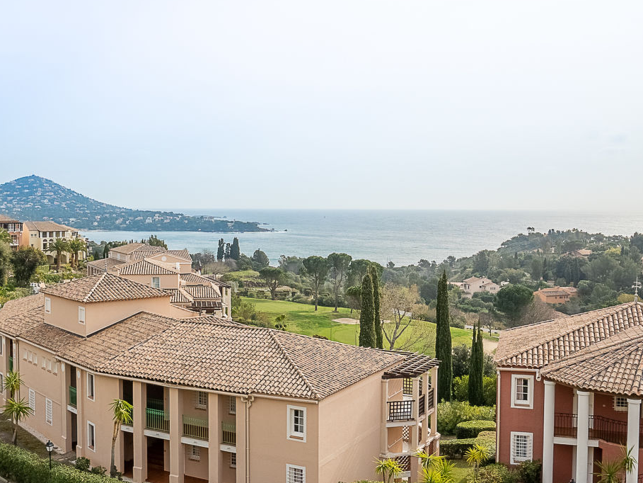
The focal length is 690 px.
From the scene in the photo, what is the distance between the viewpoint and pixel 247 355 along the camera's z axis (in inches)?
953

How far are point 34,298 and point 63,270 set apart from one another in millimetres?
40140

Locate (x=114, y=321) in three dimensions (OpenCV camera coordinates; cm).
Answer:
(-895, 348, 2955)

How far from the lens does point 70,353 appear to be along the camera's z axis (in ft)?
87.5

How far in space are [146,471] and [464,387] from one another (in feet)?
74.3

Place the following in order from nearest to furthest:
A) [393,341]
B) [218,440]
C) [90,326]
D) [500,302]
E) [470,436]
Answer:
1. [218,440]
2. [90,326]
3. [470,436]
4. [393,341]
5. [500,302]

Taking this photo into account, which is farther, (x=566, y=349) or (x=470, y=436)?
(x=470, y=436)

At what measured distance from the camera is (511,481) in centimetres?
2356

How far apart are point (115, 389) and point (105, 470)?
2.89m

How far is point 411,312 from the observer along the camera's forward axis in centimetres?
6881

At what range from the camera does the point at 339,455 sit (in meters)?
22.8

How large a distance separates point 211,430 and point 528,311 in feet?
179

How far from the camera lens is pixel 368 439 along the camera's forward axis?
24631mm

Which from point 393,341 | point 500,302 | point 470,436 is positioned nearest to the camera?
point 470,436

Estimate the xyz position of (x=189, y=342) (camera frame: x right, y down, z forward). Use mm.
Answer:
(-4984, 3783, 25746)

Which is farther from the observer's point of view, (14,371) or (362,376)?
(14,371)

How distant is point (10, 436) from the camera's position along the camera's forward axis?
98.5 ft

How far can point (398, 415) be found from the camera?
2565 cm

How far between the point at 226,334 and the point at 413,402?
7.39 metres

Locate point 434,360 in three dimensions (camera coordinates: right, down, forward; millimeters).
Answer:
(4445, 4717, 27825)

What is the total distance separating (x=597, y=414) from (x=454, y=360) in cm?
2341

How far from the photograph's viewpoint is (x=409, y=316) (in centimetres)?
6367
